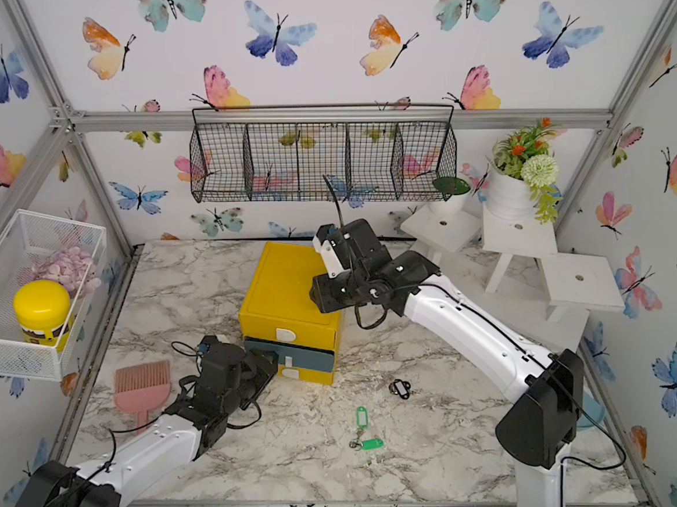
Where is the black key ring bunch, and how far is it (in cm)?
(400, 387), 96.3 cm
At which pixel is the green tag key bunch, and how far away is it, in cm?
(362, 414), 92.8 cm
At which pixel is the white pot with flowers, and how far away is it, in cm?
(523, 182), 86.4 cm
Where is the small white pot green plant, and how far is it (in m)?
(451, 191), 1.041 m
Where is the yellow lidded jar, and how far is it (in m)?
(42, 307), 0.646 m
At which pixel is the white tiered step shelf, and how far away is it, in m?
(552, 295), 0.929 m
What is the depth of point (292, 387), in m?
0.965
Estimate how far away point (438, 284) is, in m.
0.577
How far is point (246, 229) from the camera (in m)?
1.257
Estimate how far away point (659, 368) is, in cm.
85.6
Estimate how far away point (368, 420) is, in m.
0.920
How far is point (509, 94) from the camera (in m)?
0.948
